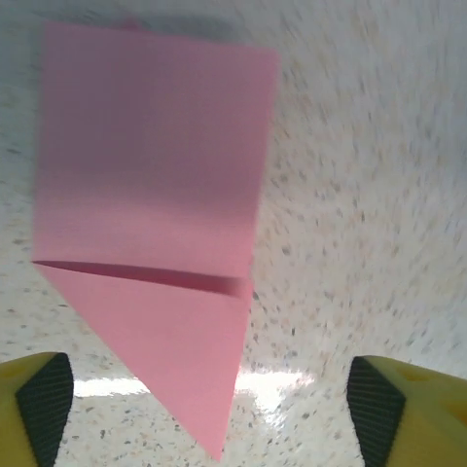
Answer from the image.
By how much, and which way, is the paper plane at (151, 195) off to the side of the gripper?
left by 2.6 cm
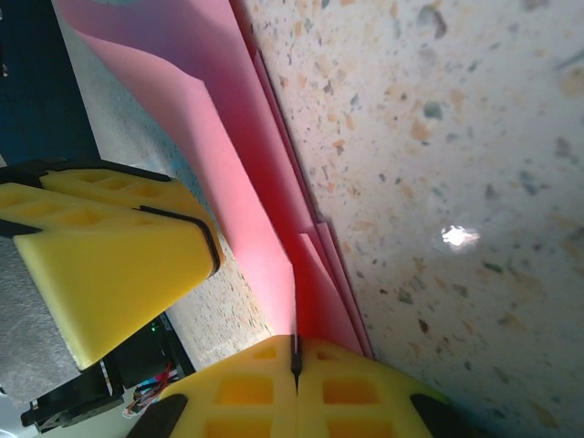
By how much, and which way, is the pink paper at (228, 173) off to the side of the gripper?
left by 1.9 cm
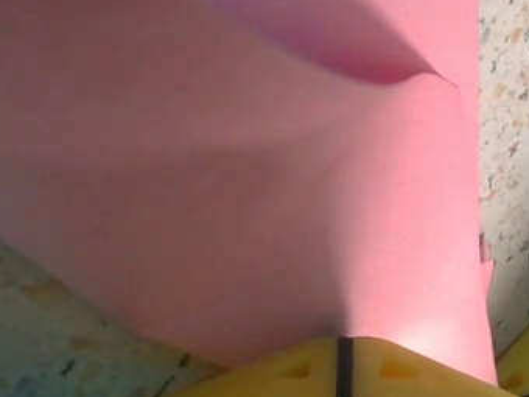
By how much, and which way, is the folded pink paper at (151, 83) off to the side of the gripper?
left by 1.8 cm
